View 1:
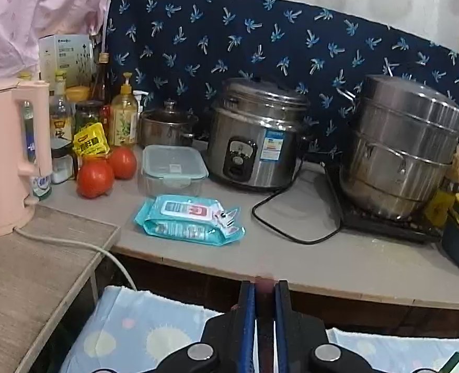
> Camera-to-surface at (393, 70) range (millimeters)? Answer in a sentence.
Measured from the camera, the surface at (393, 70) is 884 millimetres away.
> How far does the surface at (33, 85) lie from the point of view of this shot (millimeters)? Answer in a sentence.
The camera sees the surface at (33, 85) at a depth of 401 millimetres.
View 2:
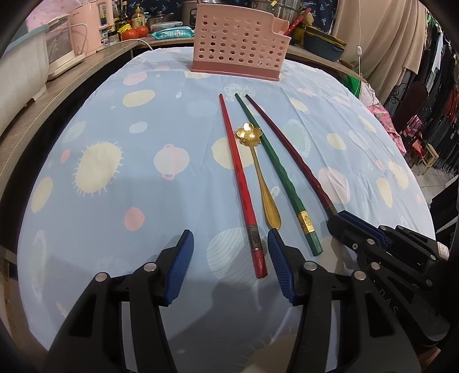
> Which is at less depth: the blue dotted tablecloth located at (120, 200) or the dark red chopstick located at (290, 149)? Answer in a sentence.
Between the blue dotted tablecloth located at (120, 200) and the dark red chopstick located at (290, 149), the one that comes first in depth is the blue dotted tablecloth.
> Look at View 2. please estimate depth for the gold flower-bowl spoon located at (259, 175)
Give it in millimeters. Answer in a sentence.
Relative to the camera, the gold flower-bowl spoon located at (259, 175) sits at a depth of 164 millimetres.
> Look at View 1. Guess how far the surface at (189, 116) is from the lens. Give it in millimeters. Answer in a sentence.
In camera coordinates, the surface at (189, 116) has a depth of 964 millimetres.
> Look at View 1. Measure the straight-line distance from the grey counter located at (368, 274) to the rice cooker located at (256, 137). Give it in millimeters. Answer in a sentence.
In the real scene, the grey counter located at (368, 274) and the rice cooker located at (256, 137) are separated by 394 millimetres, point to point.
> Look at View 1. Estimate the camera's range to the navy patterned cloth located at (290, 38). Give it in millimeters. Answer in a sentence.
The picture puts the navy patterned cloth located at (290, 38) at a depth of 901 millimetres.
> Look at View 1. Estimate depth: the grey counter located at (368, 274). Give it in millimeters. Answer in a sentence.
Measured from the camera, the grey counter located at (368, 274) is 569 millimetres away.
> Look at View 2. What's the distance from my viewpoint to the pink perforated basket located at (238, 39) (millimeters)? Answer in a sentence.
The range from the camera to the pink perforated basket located at (238, 39) is 239 millimetres.
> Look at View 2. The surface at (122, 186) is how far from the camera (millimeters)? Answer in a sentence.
The camera is separated from the surface at (122, 186) by 137 millimetres.
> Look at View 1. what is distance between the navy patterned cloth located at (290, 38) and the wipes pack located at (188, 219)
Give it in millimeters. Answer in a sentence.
The estimated distance from the wipes pack located at (188, 219) to the navy patterned cloth located at (290, 38) is 658 millimetres.
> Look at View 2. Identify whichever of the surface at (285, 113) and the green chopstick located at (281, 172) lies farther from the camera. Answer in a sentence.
Of the surface at (285, 113) and the green chopstick located at (281, 172), the one sitting further away is the surface at (285, 113).
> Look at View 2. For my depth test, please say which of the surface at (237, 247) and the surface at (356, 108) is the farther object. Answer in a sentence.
Looking at the surface at (237, 247) and the surface at (356, 108), the one further back is the surface at (356, 108).
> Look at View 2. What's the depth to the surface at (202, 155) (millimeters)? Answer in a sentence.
In camera coordinates, the surface at (202, 155) has a depth of 169 millimetres.
